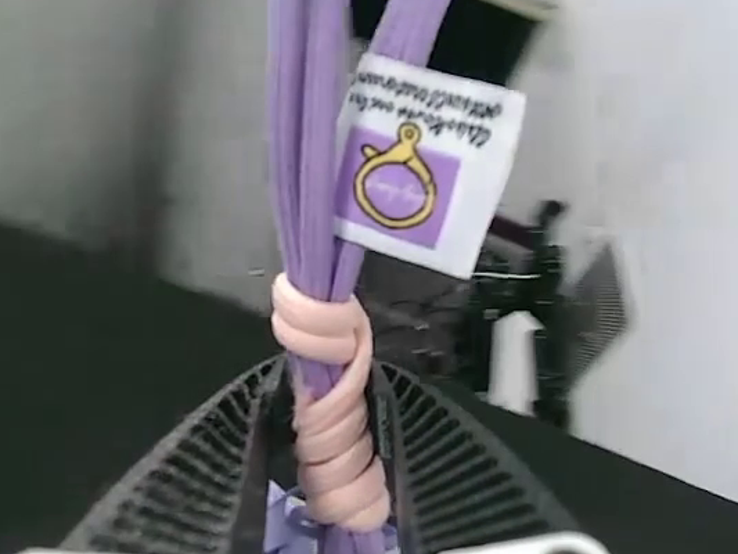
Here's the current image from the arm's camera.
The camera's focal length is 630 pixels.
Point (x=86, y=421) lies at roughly 356 mm from the camera.
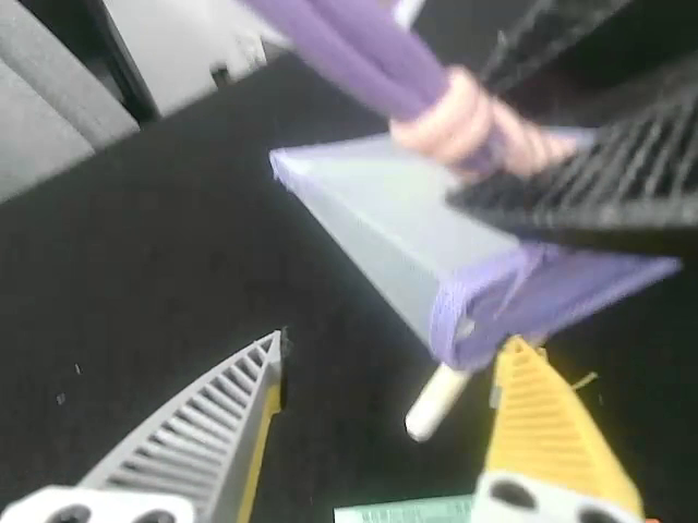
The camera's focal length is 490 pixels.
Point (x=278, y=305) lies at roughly 290 mm from the camera.
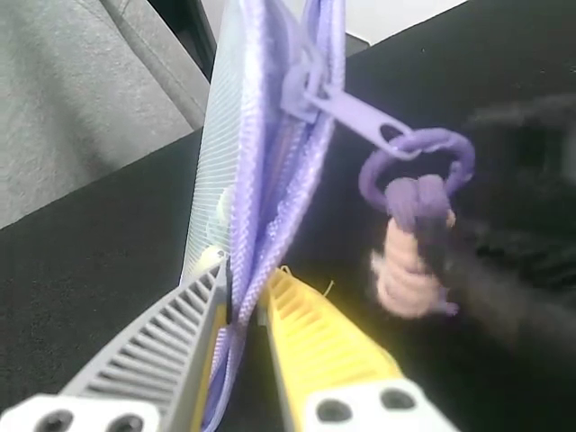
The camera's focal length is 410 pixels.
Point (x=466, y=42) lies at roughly 338 mm from the camera.
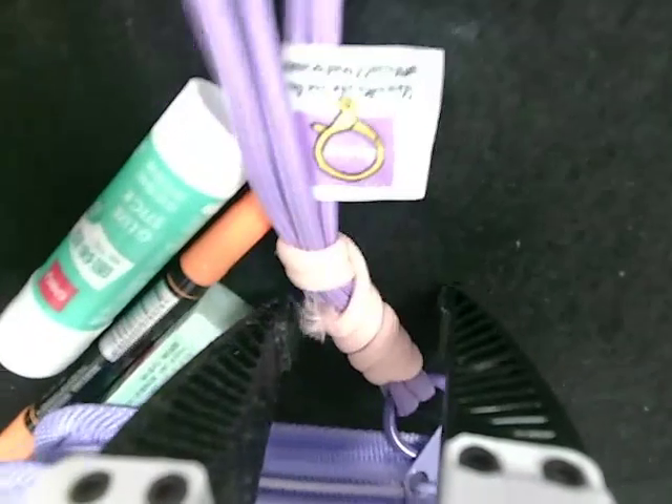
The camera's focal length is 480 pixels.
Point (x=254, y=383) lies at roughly 99 mm from the camera.
